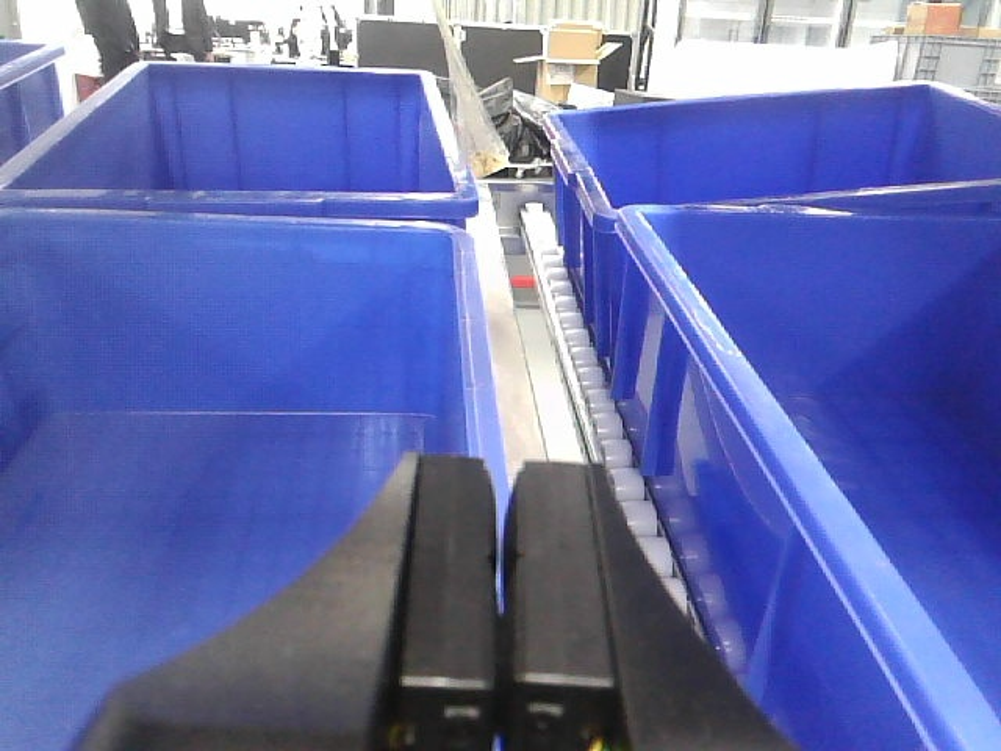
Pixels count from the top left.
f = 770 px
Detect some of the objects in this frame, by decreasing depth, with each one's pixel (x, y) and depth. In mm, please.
blue plastic bin: [233, 140]; 948 mm
blue plastic bin: [606, 161]; 916 mm
blue plastic bin: [810, 404]; 655 mm
white roller track: [602, 431]; 629 mm
blue plastic bin: [194, 410]; 574 mm

